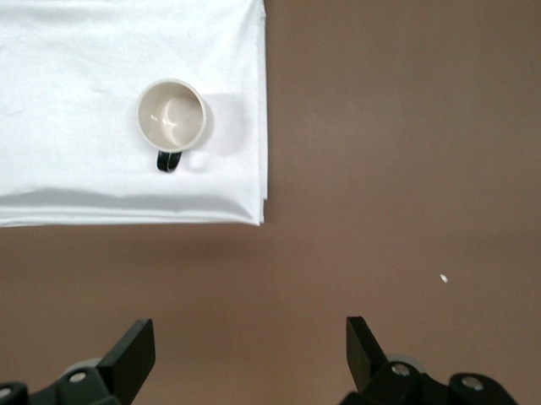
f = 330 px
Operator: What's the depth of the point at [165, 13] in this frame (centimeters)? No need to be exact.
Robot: Around 49 cm.
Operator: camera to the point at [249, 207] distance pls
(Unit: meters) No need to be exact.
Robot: Maybe 0.52 m.
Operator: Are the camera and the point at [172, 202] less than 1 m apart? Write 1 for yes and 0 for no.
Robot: 1
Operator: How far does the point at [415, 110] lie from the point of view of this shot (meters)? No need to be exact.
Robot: Maybe 0.51 m.
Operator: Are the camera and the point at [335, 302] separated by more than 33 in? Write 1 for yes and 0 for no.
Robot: 0
